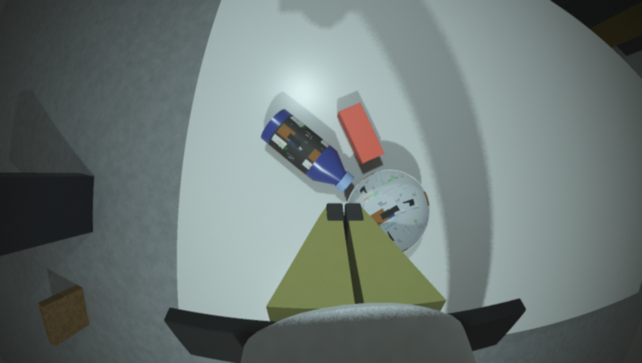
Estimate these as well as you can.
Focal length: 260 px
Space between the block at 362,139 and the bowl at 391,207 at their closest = 0.02 metres
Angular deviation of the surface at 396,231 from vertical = 43°
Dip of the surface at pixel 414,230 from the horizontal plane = 65°
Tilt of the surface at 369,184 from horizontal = 52°
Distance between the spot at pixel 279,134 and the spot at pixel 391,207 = 0.21 metres
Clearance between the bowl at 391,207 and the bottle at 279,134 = 0.01 metres
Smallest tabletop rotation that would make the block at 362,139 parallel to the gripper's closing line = 65°
